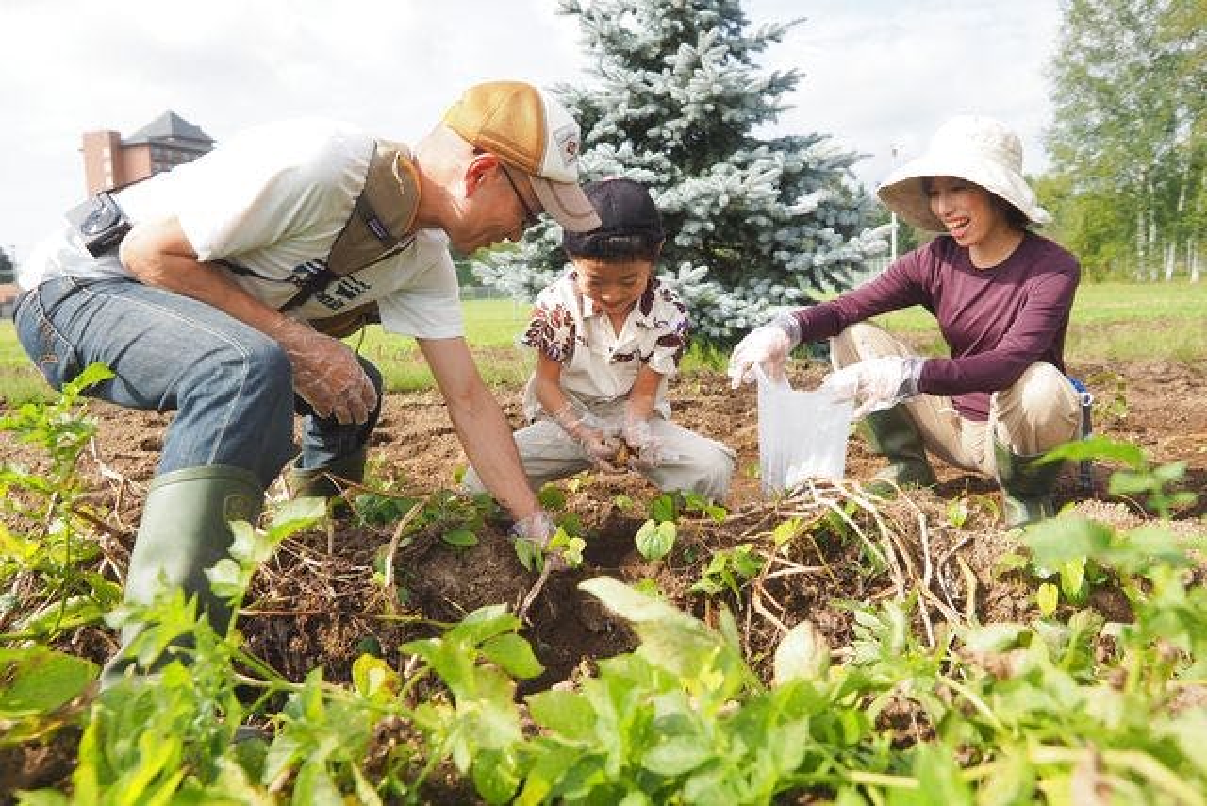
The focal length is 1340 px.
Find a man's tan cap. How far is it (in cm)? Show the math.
Pixel: (529, 144)
Opposite edges: (474, 85), (598, 225)
Size in the image = sqrt((598 - 474)**2 + (225 - 85)**2) = 187 px
Actual size ~ 31.6 cm
Depth = focal length * actual size / size in the image = 1340 * 31.6 / 187 = 226.4 cm
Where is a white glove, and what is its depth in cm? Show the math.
Pixel: (327, 372)
Opposite edges: (280, 321), (366, 419)
Size in the image = sqrt((366 - 280)**2 + (419 - 321)**2) = 130 px
Actual size ~ 22.1 cm
Depth = focal length * actual size / size in the image = 1340 * 22.1 / 130 = 227.8 cm
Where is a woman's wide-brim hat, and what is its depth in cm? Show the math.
Pixel: (966, 163)
Opposite edges: (877, 187), (1021, 159)
Size in the image = sqrt((1021 - 877)**2 + (187 - 159)**2) = 147 px
Actual size ~ 29.8 cm
Depth = focal length * actual size / size in the image = 1340 * 29.8 / 147 = 271.6 cm
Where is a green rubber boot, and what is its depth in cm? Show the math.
Pixel: (185, 540)
Opposite edges: (106, 684), (229, 467)
Size in the image = sqrt((229 - 106)**2 + (684 - 467)**2) = 249 px
Actual size ~ 34.0 cm
Depth = focal length * actual size / size in the image = 1340 * 34.0 / 249 = 183.0 cm
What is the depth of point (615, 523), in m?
2.502
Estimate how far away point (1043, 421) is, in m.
2.631
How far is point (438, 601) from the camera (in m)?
2.114
